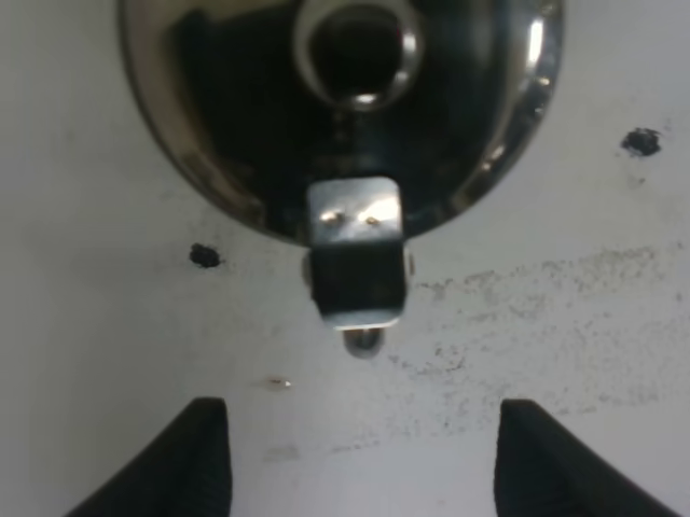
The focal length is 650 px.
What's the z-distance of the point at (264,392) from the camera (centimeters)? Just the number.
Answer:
25.4
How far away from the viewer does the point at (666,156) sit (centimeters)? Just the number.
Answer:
22.7
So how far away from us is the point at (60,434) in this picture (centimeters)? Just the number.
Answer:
25.8
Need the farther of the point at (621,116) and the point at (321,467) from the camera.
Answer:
point at (321,467)
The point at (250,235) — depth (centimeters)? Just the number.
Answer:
23.4
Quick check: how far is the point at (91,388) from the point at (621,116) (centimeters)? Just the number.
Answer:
21.6
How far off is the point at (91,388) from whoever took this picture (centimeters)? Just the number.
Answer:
25.2
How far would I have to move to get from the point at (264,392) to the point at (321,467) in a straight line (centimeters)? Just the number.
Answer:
4.0
